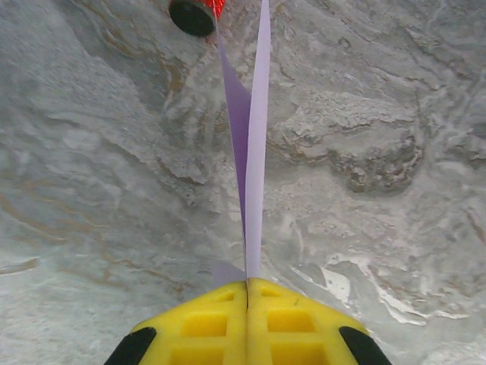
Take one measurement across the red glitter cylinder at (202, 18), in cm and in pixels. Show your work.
Actual size ≈ 4.0 cm
Opposite edges: (171, 18), (219, 18)
Apparent size = 219 - 171 = 48 px
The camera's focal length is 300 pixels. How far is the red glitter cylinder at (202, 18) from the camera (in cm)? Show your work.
Depth = focal length × actual size / apparent size = 300 × 4.0 / 48 = 25.0 cm
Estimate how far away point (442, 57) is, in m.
0.342
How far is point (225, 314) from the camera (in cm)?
7.1
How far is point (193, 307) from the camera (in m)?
0.073
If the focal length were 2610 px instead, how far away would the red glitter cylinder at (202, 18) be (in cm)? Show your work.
Depth = focal length × actual size / apparent size = 2610 × 4.0 / 48 = 217.5 cm
